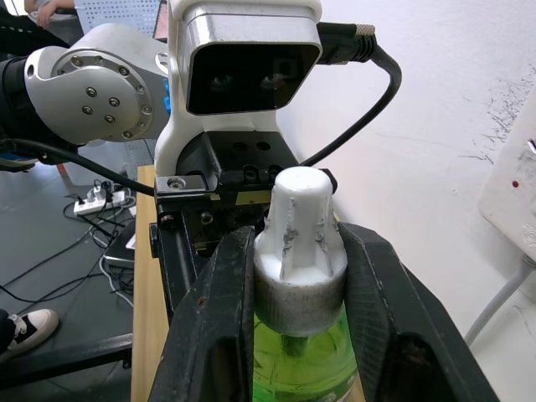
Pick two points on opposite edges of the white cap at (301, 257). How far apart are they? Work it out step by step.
Physical size ≈ 4.4 cm
Edge pixels: (301, 167), (301, 336)
Size in pixels = 336 − 167 = 169 px
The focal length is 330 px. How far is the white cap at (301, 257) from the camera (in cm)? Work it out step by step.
Distance from the camera = focal length × physical size / size in pixels = 330 × 4.4 / 169 = 8.6 cm
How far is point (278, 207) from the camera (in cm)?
8.1
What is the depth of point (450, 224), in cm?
30.2
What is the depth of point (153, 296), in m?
0.360
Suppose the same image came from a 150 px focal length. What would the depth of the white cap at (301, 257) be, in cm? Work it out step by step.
Distance from the camera = focal length × physical size / size in pixels = 150 × 4.4 / 169 = 3.9 cm
